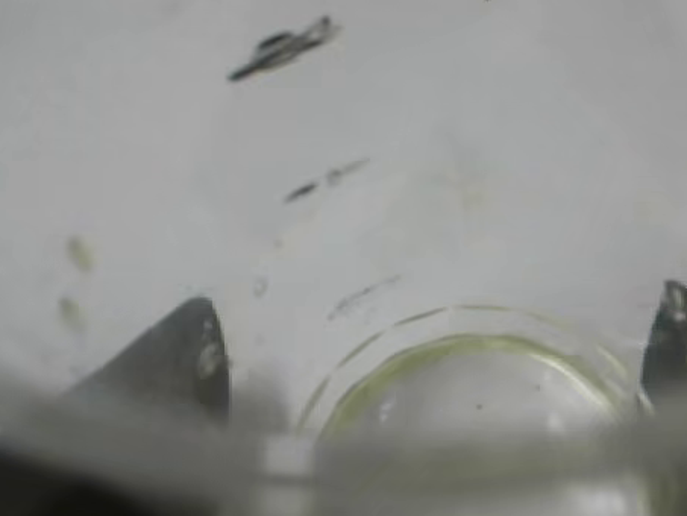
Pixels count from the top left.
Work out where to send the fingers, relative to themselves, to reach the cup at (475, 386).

0.6cm right; 0.7cm down; 0.3cm forward

